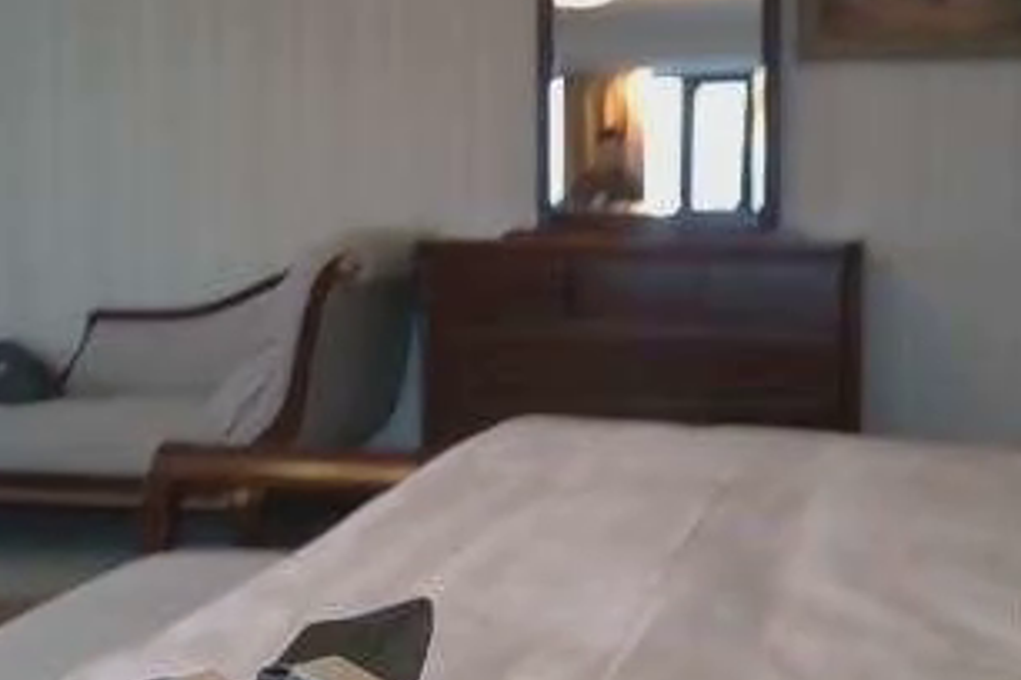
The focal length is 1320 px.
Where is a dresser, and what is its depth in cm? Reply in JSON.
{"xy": [585, 325], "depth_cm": 326.2}
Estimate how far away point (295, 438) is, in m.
3.151
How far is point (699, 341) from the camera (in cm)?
322.4
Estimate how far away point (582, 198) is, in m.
3.653
